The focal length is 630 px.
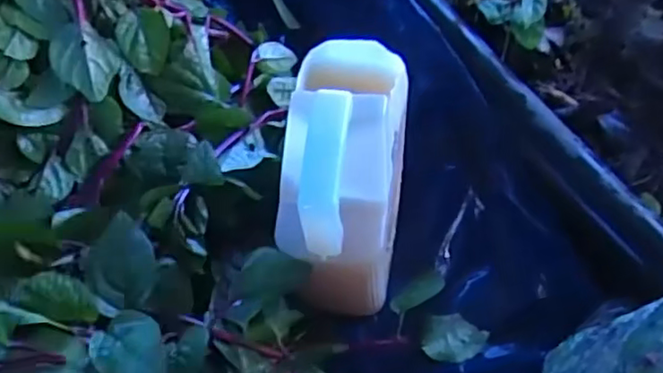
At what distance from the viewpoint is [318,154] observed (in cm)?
47.8

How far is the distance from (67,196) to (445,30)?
48.4 centimetres

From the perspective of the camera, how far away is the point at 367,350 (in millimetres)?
672

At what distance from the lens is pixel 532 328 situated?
0.702 metres

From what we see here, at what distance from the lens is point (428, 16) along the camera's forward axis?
759mm

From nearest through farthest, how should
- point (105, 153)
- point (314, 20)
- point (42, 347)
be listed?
point (42, 347) → point (105, 153) → point (314, 20)

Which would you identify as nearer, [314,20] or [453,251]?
[453,251]

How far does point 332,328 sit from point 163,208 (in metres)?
0.234

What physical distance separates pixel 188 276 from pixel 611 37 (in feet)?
2.005

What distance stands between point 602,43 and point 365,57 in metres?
0.409

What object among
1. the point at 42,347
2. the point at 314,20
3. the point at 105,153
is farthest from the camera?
the point at 314,20

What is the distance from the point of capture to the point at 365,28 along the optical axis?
0.807m

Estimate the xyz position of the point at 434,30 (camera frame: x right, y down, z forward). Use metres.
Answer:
(0.122, -0.183, 0.743)

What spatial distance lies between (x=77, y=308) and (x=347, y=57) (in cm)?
32.1

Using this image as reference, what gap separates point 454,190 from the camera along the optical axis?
73.9 centimetres

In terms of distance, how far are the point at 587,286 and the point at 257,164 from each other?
38.3 centimetres

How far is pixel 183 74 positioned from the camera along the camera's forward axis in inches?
26.54

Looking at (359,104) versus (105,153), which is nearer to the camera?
(359,104)

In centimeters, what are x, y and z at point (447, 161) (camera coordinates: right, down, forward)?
(13.6, -2.9, 74.2)

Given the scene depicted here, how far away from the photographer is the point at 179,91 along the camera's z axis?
676mm

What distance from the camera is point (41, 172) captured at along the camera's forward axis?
607 mm

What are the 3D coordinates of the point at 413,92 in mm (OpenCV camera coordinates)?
(99, -114, 766)

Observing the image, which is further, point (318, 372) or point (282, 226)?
point (318, 372)
